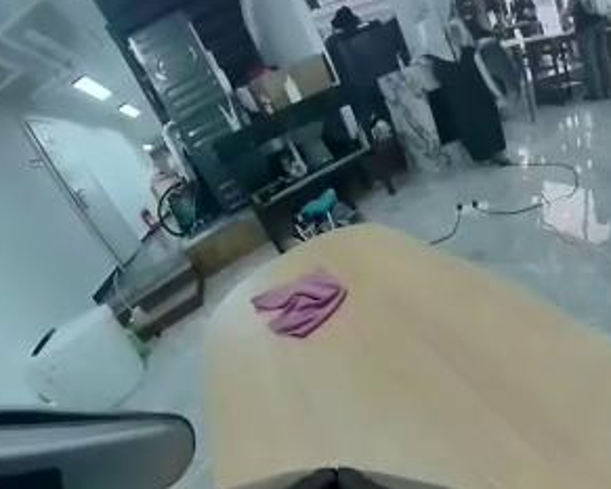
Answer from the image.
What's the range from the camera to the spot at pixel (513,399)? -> 25.5 centimetres
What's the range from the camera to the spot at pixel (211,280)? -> 250.8 centimetres
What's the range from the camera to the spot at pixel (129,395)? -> 159.0 centimetres
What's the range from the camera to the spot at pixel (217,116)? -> 255.1 centimetres
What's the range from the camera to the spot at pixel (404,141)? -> 260.6 centimetres
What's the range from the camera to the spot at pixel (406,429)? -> 28.6 centimetres
